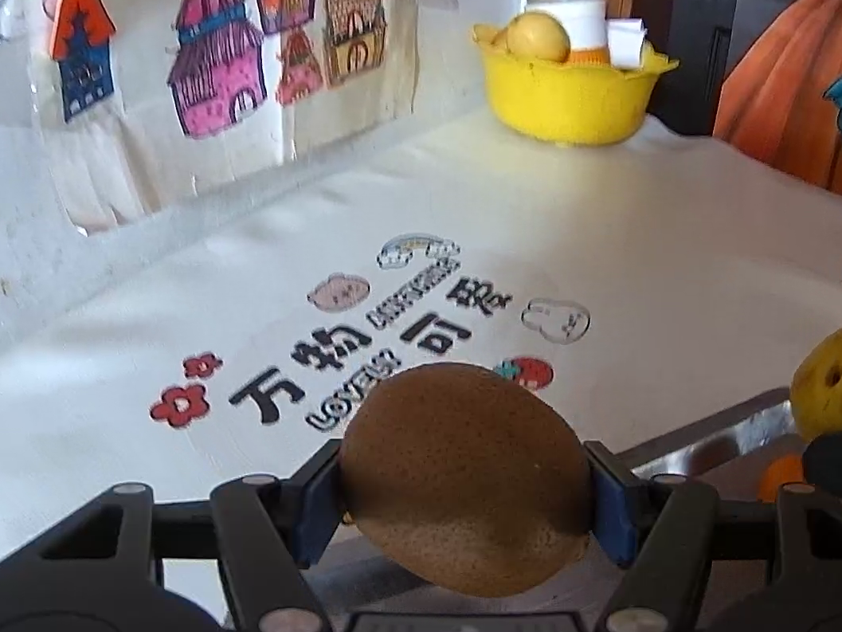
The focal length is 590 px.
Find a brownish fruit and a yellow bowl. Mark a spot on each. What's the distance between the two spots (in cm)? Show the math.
Brownish fruit: at (464, 478), depth: about 11.4 cm
Yellow bowl: at (548, 100), depth: about 54.0 cm
Difference in the image plane: about 24.8 cm
Depth difference = 54.0 - 11.4 = 42.6 cm
Straight-line distance = sqrt(difference in the image plane^2 + depth difference^2) = sqrt(24.8^2 + 42.6^2) = 49.3 cm
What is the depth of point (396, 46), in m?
0.510
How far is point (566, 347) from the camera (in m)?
0.333
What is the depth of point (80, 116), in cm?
28.8
